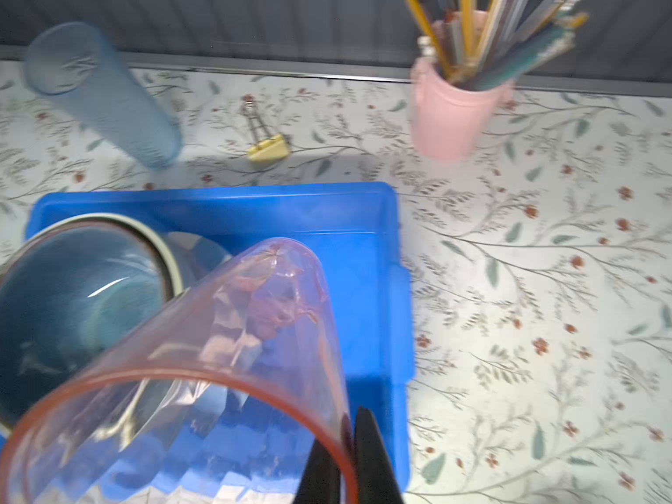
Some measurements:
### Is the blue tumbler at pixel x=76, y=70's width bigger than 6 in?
No.

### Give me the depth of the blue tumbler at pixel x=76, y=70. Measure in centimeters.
32.6 cm.

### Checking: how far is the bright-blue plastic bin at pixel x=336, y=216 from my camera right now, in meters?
0.325 m.

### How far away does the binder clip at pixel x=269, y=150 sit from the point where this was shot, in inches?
15.2 in.

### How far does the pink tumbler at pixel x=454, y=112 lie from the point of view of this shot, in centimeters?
30.9 cm.

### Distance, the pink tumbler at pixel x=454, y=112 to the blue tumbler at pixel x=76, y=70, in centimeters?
41.4 cm.

